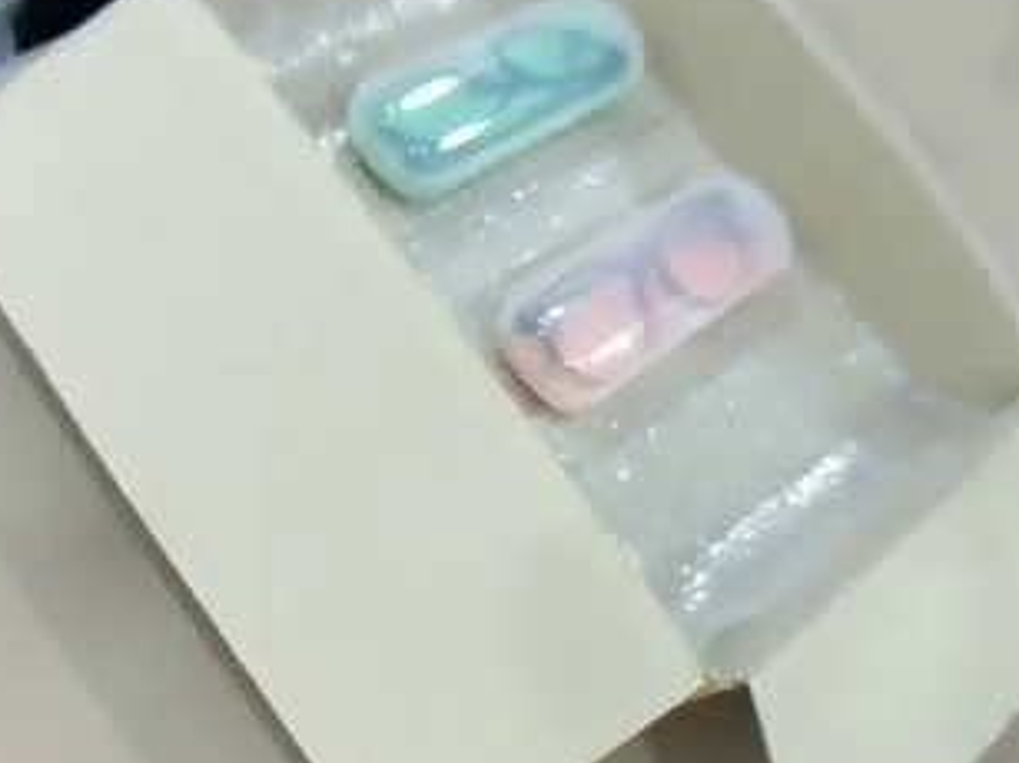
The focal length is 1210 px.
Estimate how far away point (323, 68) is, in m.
0.531
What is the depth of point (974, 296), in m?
0.529
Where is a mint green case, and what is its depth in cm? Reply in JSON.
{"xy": [443, 117], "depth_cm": 52.5}
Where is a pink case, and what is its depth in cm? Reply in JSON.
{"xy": [599, 316], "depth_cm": 52.3}
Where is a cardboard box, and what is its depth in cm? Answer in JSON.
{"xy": [419, 592], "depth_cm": 41.3}
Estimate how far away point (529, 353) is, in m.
0.511
